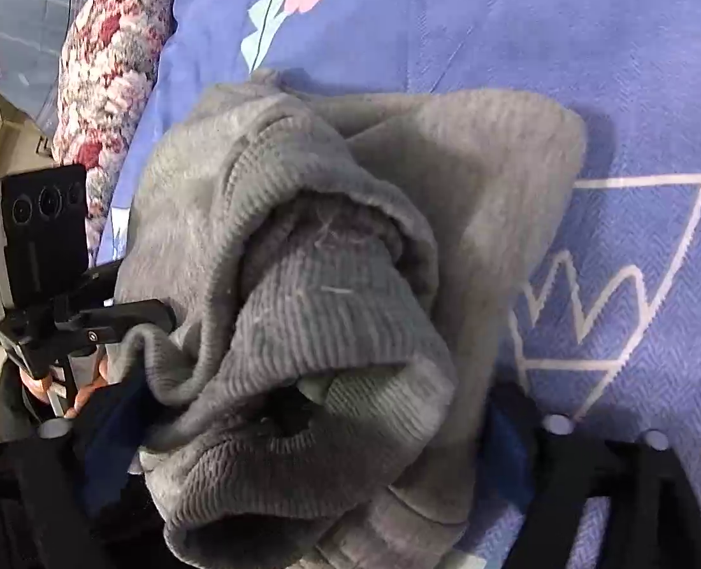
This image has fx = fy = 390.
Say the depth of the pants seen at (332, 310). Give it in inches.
approx. 3.0 inches
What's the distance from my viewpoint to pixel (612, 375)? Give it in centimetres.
approx. 9.3 centimetres
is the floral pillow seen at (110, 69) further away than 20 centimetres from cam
yep
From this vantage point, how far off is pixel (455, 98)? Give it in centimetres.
approx. 11.7 centimetres
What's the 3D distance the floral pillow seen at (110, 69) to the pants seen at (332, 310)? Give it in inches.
approx. 30.1 inches
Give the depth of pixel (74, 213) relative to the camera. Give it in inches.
approx. 8.5 inches
